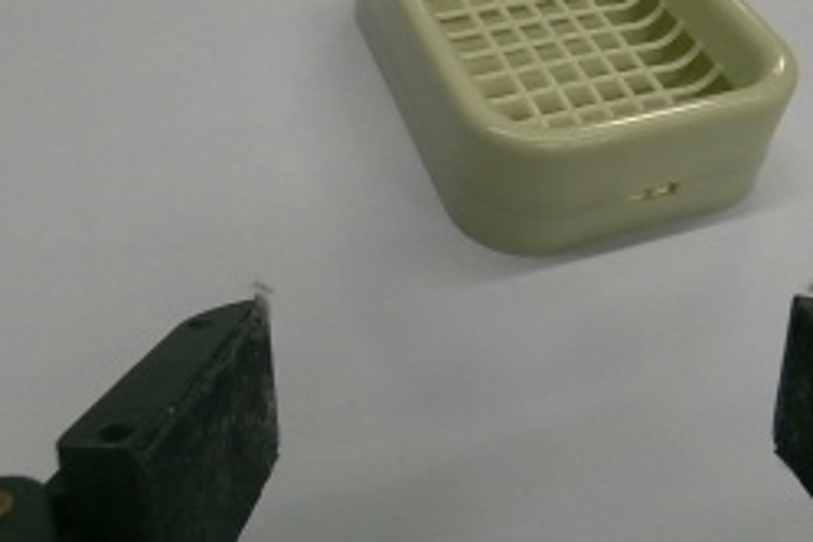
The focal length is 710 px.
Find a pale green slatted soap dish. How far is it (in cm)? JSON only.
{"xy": [589, 76], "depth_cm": 18.9}
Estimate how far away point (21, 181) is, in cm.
17.6
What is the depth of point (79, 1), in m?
0.22
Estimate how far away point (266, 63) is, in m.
0.21
